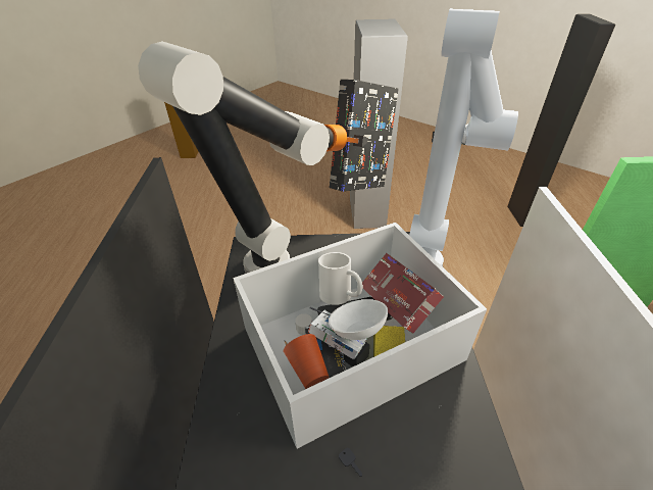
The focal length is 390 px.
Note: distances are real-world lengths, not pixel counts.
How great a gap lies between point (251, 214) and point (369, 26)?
1514mm

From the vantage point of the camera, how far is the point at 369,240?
3.007ft

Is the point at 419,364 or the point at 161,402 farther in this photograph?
the point at 161,402

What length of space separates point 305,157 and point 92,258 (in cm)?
46.4

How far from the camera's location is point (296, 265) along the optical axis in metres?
0.853

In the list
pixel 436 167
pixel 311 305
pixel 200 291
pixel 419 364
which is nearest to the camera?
pixel 419 364

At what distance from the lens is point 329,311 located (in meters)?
0.835

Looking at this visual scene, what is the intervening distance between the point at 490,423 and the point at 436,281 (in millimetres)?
288

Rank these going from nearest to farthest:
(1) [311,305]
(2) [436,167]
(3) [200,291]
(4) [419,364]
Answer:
1. (4) [419,364]
2. (2) [436,167]
3. (1) [311,305]
4. (3) [200,291]

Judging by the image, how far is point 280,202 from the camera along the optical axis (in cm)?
276.3

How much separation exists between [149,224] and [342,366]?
55.9 centimetres

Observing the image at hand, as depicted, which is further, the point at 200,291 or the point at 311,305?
the point at 200,291

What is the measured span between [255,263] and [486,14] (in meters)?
0.730

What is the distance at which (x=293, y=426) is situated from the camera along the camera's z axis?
0.652m

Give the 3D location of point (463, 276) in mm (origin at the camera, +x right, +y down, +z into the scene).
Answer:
(771, 175, 2198)

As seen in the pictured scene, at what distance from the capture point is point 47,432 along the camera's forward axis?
566 millimetres

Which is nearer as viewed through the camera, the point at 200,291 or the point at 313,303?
the point at 313,303

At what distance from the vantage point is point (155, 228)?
3.139 feet

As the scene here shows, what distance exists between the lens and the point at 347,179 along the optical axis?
1.121 metres

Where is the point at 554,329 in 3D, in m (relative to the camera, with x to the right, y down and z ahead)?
(0.609, 0.225, 1.045)

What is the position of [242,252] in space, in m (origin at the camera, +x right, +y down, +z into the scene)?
(-0.240, 0.022, 1.115)

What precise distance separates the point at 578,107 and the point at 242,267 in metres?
1.949

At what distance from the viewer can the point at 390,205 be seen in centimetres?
271.8
